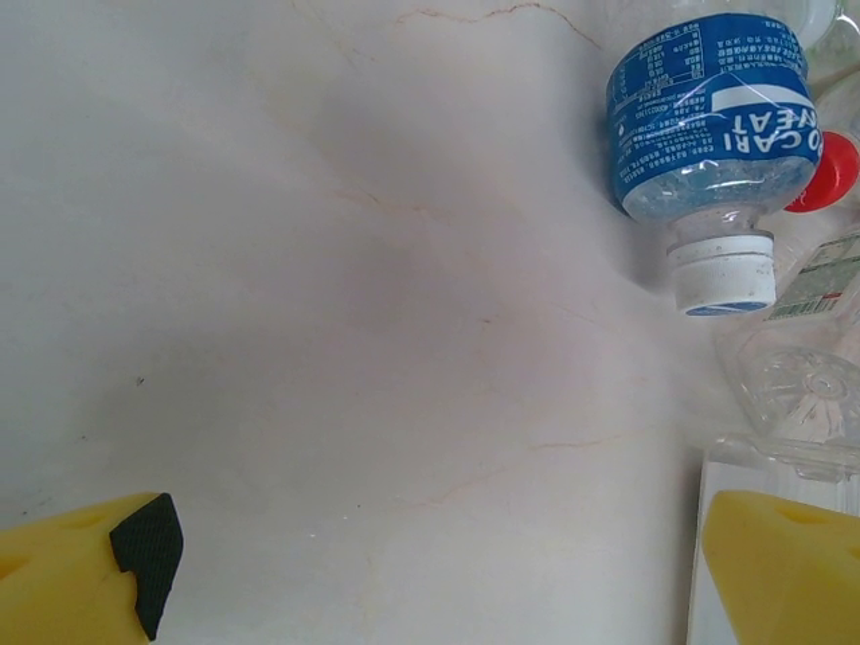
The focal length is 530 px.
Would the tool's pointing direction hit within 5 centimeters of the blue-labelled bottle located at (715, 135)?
No

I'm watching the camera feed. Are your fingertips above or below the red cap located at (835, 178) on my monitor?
In the image, the fingertips are below the red cap located at (835, 178).

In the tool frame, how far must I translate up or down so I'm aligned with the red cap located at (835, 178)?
The TCP, moving up or down in the gripper's frame to center on the red cap located at (835, 178), needs to go 35 millimeters up.

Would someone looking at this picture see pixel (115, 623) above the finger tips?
No.

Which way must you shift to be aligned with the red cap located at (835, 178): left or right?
From the hand's current position, the red cap located at (835, 178) is to the right.

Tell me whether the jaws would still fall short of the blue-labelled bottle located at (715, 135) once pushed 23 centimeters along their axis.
No

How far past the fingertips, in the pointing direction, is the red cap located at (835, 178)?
The forward offset of the red cap located at (835, 178) from the gripper's fingertips along the gripper's pointing direction is 134 millimeters.

